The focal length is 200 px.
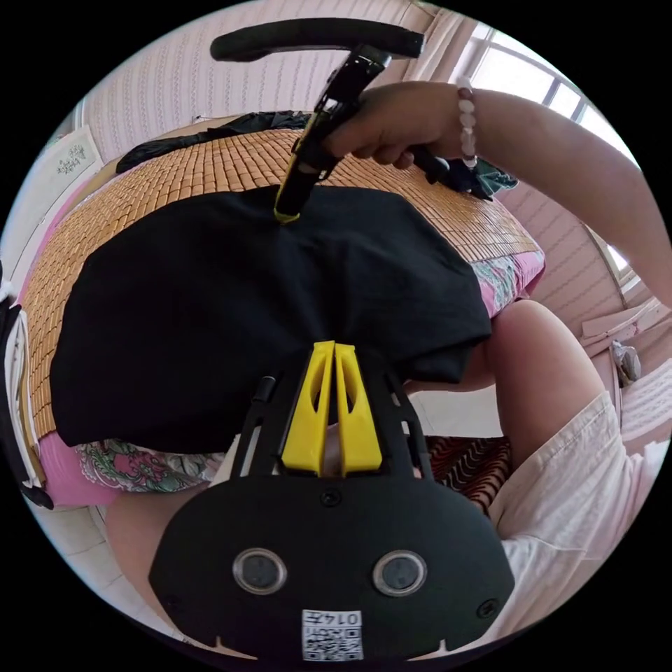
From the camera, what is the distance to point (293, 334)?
0.176 metres

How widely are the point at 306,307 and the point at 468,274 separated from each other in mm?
265

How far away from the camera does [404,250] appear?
0.249 m

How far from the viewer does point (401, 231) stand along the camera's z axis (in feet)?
0.871

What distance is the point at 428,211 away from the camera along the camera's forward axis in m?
0.385

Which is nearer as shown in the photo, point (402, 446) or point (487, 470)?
point (402, 446)

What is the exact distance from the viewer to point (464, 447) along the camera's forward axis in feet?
1.014

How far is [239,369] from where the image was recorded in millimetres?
151

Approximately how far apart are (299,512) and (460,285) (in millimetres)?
312

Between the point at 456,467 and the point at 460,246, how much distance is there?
1.442 feet

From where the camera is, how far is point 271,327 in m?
0.171

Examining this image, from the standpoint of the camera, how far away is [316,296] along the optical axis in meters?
0.197

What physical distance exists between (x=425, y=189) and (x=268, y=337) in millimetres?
640

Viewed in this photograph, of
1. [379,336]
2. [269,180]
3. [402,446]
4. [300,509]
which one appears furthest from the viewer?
[269,180]

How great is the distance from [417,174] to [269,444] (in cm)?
84.1

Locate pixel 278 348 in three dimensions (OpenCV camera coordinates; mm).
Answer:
(-54, 5, 166)

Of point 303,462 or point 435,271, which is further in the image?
point 435,271

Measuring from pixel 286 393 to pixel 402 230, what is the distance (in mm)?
293

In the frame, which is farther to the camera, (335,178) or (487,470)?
(335,178)

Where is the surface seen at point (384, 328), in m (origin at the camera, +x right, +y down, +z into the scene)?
(0.045, -0.014, 0.199)

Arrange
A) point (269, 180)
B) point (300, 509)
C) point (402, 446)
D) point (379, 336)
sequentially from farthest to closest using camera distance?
point (269, 180)
point (379, 336)
point (402, 446)
point (300, 509)

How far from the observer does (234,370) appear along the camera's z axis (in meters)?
0.149

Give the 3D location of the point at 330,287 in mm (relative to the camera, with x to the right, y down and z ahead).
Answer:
(-11, -58, 204)
